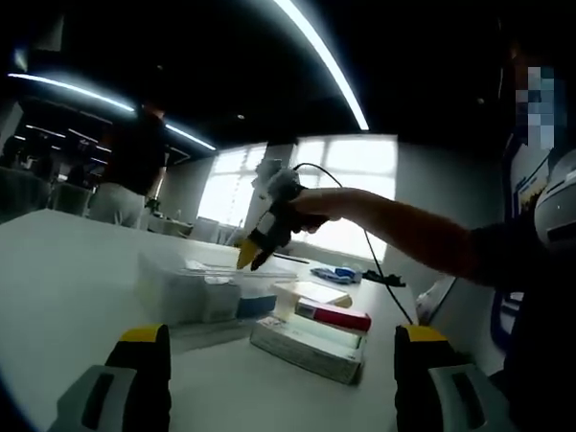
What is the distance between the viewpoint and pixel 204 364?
133 mm

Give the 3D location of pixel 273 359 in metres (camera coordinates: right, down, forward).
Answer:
(-0.015, 0.150, 0.174)

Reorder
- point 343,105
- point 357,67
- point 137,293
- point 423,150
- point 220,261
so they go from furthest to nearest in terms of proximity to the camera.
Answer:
point 343,105 → point 423,150 → point 357,67 → point 220,261 → point 137,293

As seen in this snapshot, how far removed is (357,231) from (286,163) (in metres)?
1.564

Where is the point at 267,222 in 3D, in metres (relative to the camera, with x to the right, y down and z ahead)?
(-0.030, 0.010, 0.305)

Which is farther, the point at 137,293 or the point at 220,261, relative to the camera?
the point at 220,261

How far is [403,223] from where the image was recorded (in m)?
0.270

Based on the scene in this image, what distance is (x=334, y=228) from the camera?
243.0 centimetres

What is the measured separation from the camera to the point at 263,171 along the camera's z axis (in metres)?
0.346

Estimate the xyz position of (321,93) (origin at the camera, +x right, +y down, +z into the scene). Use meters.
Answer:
(0.456, -1.690, 2.384)

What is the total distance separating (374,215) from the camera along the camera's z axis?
0.935ft

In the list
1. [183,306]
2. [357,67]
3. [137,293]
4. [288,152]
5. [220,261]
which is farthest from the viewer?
[288,152]

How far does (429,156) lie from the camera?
76.52 inches

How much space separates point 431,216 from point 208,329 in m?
0.359

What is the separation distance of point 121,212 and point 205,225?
208.2cm

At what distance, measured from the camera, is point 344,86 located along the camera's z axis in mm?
1652

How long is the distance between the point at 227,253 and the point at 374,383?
2.963ft

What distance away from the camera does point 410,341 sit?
0.219ft

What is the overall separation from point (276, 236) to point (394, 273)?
2048 mm

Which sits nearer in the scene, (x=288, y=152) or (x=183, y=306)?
(x=183, y=306)

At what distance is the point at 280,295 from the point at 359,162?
8.133ft

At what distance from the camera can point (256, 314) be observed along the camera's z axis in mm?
274
